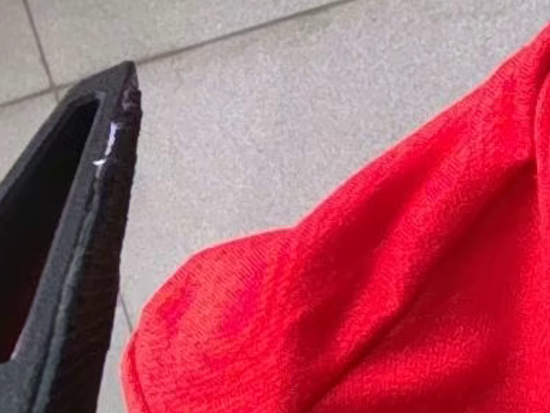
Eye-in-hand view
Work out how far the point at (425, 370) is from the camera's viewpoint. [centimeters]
13.8 cm or so.
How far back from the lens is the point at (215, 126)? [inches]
It's roughly 27.6 in from the lens.
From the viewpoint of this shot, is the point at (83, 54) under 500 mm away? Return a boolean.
false
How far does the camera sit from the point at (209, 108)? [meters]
0.700 m.
